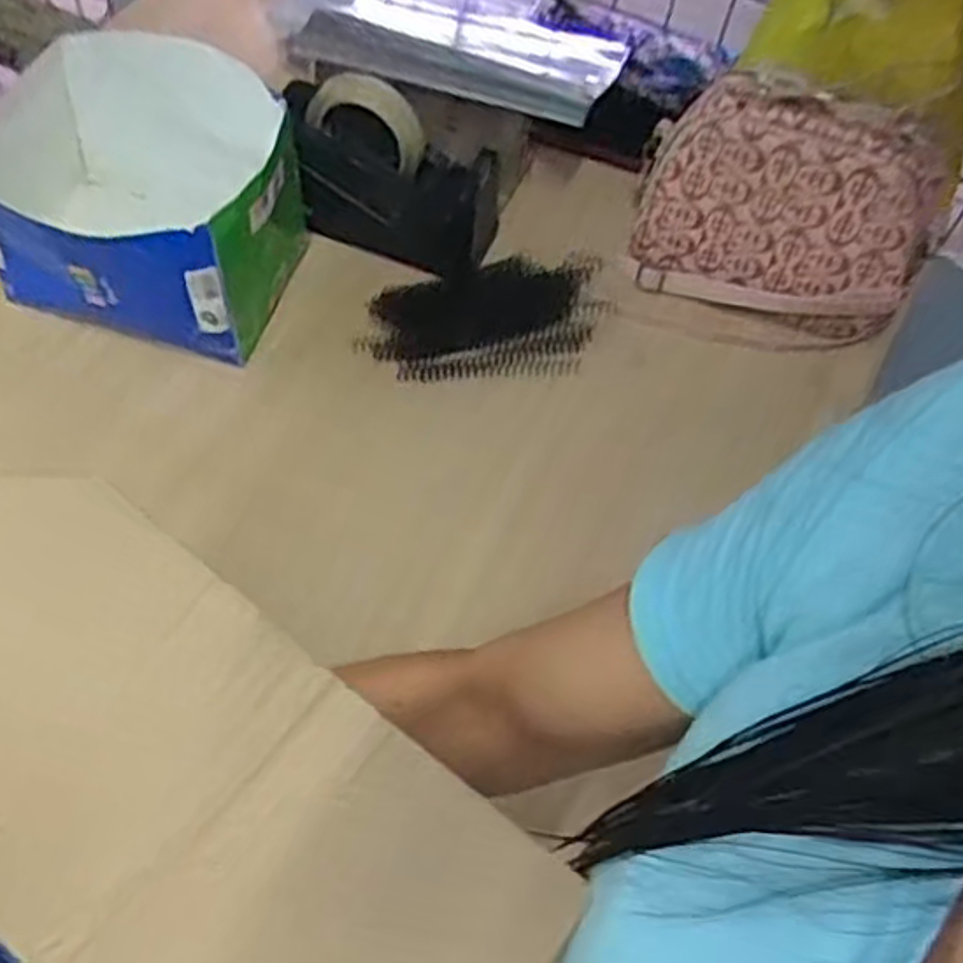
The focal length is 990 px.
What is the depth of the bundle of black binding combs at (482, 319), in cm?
84.4
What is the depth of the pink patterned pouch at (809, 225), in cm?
81.5
